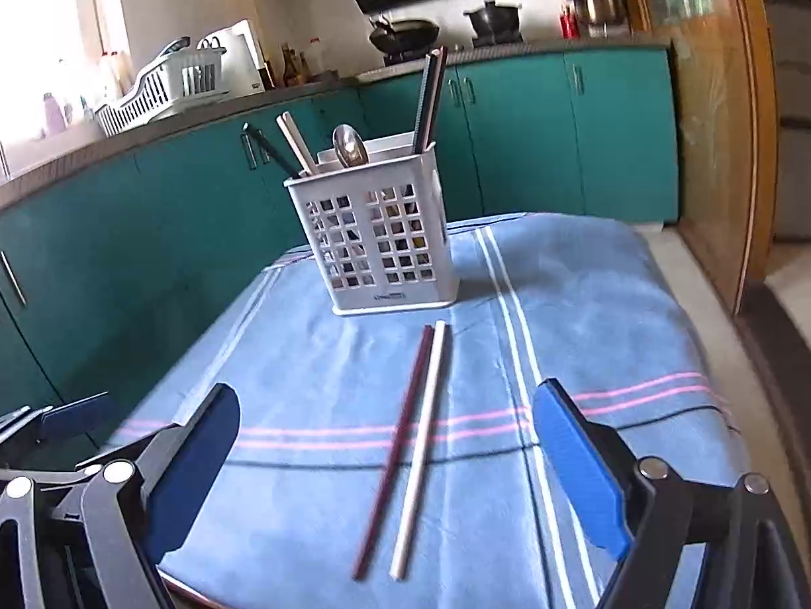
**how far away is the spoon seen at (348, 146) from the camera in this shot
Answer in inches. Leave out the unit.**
15.5

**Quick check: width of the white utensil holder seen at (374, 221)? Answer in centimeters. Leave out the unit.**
13.9

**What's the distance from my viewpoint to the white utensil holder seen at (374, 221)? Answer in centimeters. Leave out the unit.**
38.5

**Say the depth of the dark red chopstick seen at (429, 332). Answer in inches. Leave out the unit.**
14.9

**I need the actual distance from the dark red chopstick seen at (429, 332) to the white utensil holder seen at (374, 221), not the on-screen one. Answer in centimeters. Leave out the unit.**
11.6

